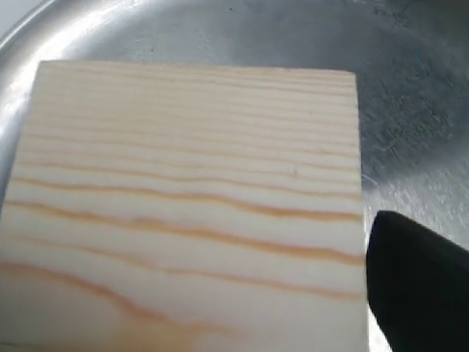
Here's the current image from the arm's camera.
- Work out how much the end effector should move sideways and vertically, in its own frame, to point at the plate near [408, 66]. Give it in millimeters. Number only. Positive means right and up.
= (+101, +28)
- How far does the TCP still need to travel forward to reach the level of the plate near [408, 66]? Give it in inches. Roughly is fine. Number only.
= 4
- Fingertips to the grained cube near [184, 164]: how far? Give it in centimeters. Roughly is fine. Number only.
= 3
